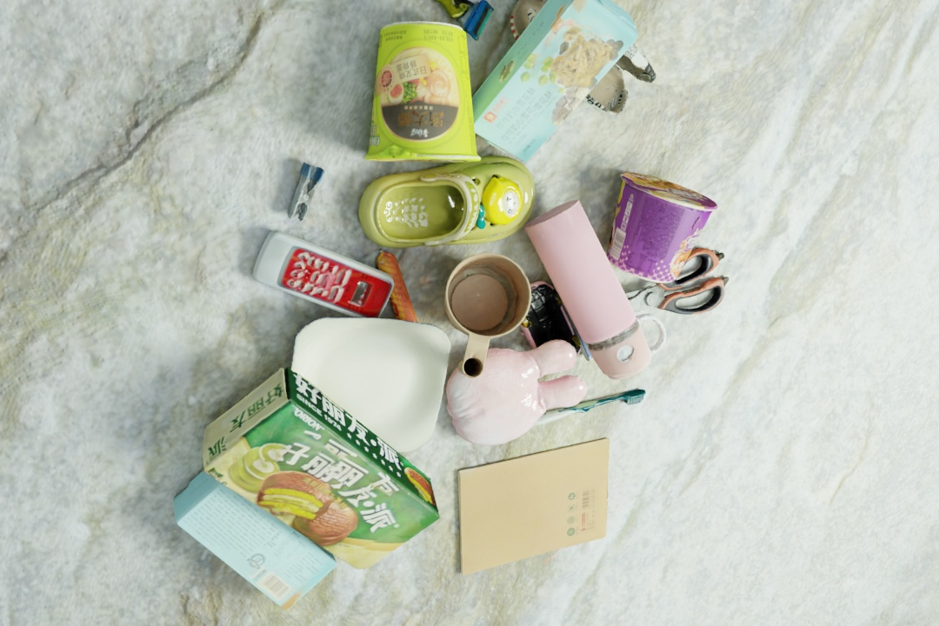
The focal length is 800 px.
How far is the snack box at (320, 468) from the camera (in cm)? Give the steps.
Edges: (231, 407), (410, 538)
Real size ≈ 23.0 cm
Apparent size = √((410 - 231)² + (538 - 407)²) = 222 px
Distance from the camera = focal length × real size / apparent size = 800 × 23.0 / 222 = 82.9 cm
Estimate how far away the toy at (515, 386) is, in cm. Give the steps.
Edges: (450, 417), (578, 357)
Real size ≈ 16.1 cm
Apparent size = √((578 - 450)² + (417 - 357)²) = 141 px
Distance from the camera = focal length × real size / apparent size = 800 × 16.1 / 141 = 91.3 cm
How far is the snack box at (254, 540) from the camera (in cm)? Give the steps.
Edges: (183, 489), (313, 587)
Real size ≈ 17.2 cm
Apparent size = √((313 - 183)² + (587 - 489)²) = 163 px
Distance from the camera = focal length × real size / apparent size = 800 × 17.2 / 163 = 84.4 cm
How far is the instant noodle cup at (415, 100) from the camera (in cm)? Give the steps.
Edges: (422, 21), (422, 160)
Real size ≈ 13.2 cm
Apparent size = 160 - 21 = 139 px
Distance from the camera = focal length × real size / apparent size = 800 × 13.2 / 139 = 76.0 cm
